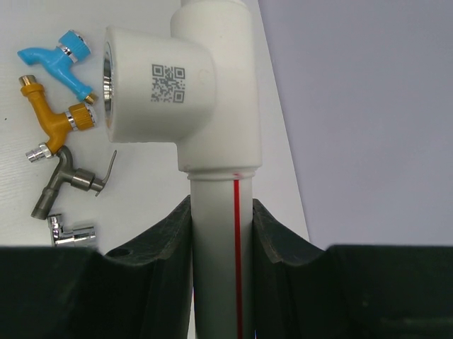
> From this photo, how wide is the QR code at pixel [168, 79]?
10 mm
